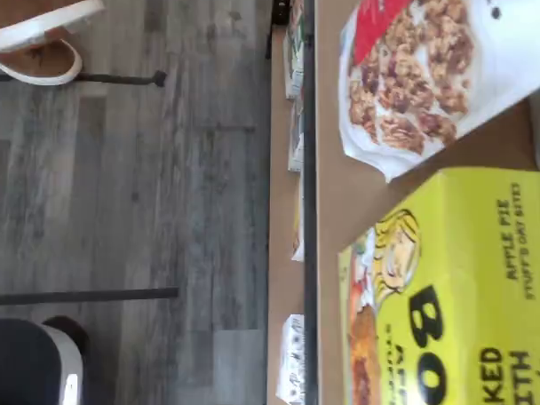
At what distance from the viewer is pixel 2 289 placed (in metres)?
1.016

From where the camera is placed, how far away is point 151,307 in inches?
40.11

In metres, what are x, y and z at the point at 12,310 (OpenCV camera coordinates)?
(-0.476, 0.200, 1.006)

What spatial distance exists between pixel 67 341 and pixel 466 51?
0.675 meters

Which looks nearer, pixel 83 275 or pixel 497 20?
pixel 497 20

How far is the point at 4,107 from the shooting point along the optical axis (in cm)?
113.5

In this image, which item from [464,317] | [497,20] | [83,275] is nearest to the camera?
[464,317]

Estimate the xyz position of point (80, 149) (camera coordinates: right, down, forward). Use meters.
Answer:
(-0.389, -0.108, 1.112)

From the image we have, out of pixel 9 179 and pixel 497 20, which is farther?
pixel 9 179

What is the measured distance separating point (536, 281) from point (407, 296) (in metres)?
0.048

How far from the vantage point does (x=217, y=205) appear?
1.087 meters

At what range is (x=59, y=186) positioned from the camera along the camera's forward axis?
1085mm

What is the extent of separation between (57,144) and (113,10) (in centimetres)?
34.1

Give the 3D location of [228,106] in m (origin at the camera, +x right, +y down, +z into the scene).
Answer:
(-0.089, -0.208, 1.159)

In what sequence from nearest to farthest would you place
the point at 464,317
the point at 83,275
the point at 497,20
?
the point at 464,317, the point at 497,20, the point at 83,275

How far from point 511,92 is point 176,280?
0.884m

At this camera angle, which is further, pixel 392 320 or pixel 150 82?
pixel 150 82

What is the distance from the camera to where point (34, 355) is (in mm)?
670

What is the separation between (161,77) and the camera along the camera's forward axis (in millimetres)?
1173

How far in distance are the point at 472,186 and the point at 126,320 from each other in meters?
0.919

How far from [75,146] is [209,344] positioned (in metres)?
0.489

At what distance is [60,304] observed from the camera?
3.326 feet

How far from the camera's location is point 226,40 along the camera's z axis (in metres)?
1.211
